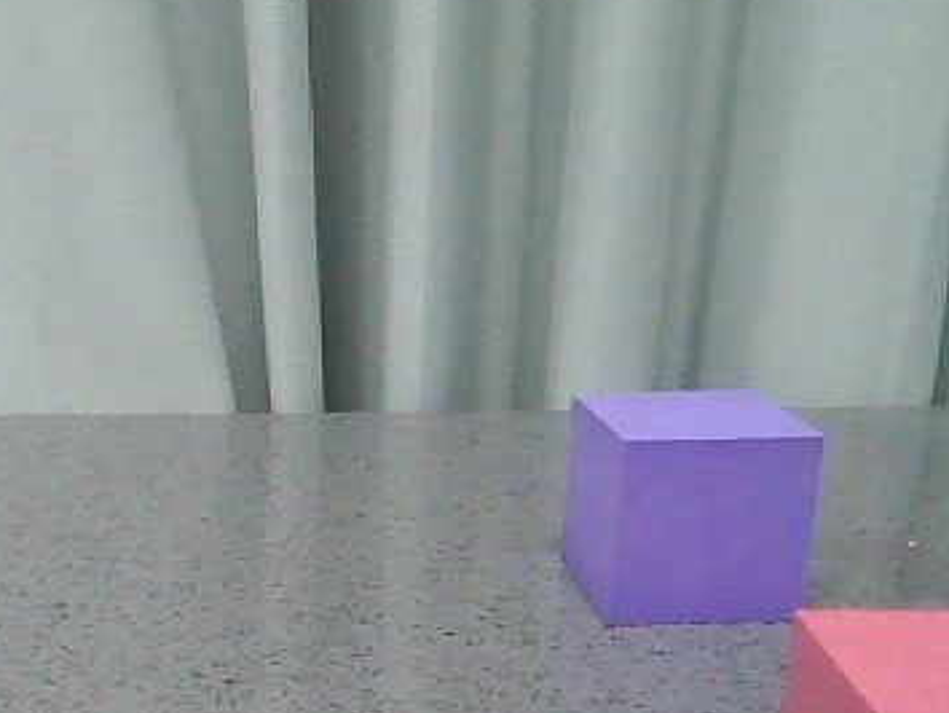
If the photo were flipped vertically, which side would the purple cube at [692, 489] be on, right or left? right
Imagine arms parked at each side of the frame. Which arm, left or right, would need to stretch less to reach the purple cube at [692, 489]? right
